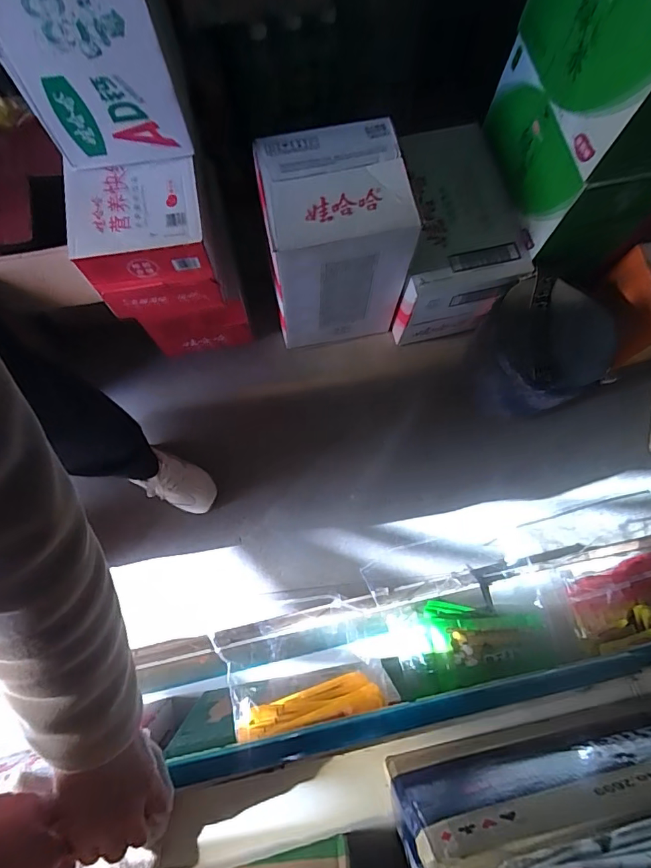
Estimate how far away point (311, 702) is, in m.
0.539
